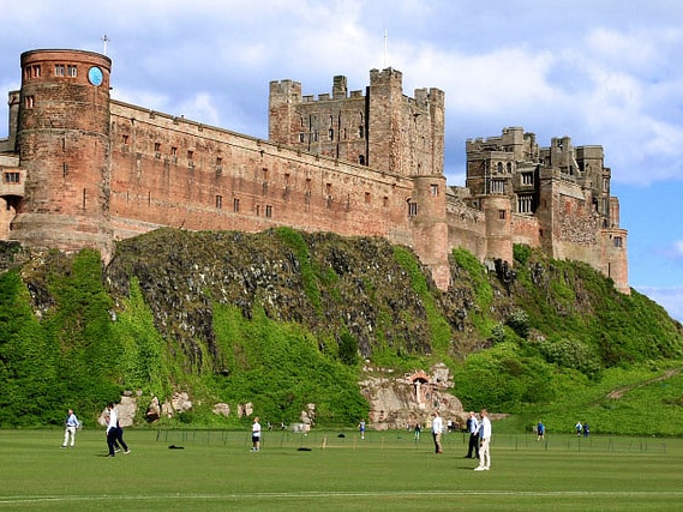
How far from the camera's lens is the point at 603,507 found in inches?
1278

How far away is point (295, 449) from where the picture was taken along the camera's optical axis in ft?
202

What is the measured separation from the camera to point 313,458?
5221 cm

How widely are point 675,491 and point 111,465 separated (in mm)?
17816

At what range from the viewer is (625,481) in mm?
41416

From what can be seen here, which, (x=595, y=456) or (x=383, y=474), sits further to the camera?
(x=595, y=456)

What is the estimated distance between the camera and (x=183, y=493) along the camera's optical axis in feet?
113

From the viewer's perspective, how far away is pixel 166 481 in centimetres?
3815

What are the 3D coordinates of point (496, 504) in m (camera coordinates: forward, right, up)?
(33.03, 3.72, -5.96)

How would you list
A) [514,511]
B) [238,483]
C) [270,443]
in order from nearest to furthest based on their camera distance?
[514,511], [238,483], [270,443]

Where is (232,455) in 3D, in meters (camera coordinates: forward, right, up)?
(54.12, -4.30, -7.85)

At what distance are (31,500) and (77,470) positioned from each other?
9779mm

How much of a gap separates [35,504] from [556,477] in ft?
57.8

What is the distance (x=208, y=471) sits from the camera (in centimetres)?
4259

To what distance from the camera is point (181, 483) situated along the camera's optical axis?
37403 mm

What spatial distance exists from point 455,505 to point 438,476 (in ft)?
32.2

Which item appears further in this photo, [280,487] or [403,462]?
[403,462]

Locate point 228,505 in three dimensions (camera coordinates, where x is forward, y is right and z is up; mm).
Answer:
(31886, -2618, -5794)

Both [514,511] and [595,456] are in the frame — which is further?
[595,456]

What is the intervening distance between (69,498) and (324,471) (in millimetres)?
12308

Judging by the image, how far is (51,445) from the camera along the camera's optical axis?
59.4m

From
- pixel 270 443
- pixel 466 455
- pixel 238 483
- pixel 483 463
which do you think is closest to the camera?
pixel 238 483

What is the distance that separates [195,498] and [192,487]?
2.94 metres
